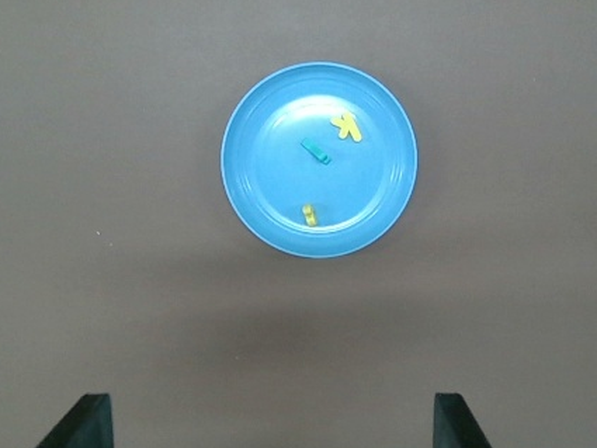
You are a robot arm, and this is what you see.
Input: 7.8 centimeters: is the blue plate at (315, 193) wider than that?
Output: Yes.
